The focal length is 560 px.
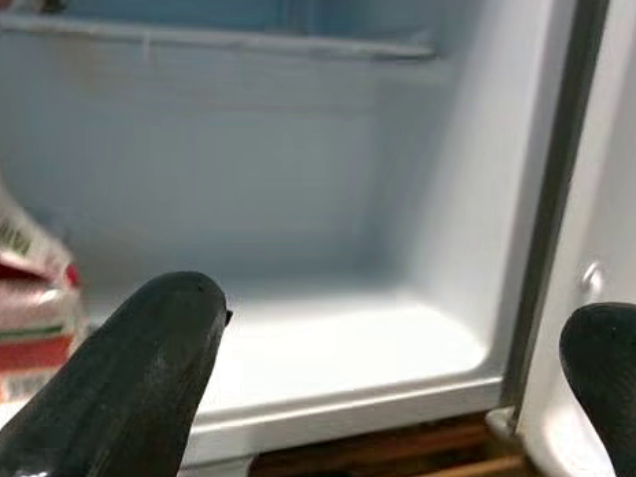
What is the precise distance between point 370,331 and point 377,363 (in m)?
0.04

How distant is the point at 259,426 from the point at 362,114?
10.67 inches

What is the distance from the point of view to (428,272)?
0.40m

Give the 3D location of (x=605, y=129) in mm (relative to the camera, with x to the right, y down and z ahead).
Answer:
(107, -41, 200)

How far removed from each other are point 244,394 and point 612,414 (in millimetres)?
246

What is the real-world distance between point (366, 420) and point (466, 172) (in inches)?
6.58

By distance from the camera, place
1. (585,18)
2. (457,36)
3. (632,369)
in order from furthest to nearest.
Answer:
1. (457,36)
2. (585,18)
3. (632,369)

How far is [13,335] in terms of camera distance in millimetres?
265

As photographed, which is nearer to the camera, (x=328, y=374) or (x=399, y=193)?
(x=328, y=374)

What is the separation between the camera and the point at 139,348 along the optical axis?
0.234 feet

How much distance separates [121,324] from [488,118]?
29.5 centimetres

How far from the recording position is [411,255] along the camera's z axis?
421 millimetres

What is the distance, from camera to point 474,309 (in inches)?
13.77

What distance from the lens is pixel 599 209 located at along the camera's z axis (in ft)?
0.68

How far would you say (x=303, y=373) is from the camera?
1.072 feet

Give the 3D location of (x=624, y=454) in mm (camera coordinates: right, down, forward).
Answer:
(46, 33, 79)

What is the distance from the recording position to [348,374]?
0.33 meters

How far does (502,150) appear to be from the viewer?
12.55 inches

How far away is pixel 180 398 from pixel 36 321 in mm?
221

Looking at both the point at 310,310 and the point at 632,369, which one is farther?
the point at 310,310

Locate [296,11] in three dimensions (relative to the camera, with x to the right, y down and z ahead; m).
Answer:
(-0.020, -0.224, 0.556)

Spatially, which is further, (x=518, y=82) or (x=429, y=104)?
(x=429, y=104)

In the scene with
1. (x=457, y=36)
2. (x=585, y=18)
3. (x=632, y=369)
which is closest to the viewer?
(x=632, y=369)
